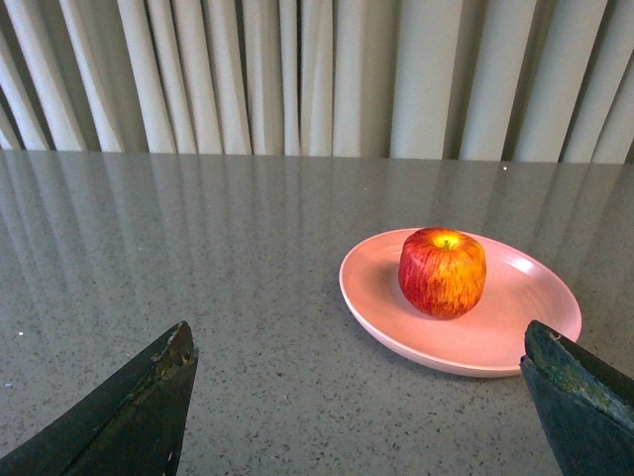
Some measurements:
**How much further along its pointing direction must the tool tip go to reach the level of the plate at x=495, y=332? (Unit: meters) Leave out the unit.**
0.163

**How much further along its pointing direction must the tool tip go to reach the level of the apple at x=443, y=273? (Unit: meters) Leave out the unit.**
0.168

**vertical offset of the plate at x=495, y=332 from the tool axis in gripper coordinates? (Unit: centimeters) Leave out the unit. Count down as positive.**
15.2

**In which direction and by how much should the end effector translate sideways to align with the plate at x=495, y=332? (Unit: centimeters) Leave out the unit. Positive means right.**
13.6

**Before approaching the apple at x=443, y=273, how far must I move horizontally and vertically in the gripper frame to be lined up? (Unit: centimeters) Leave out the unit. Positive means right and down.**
8.6, 9.8

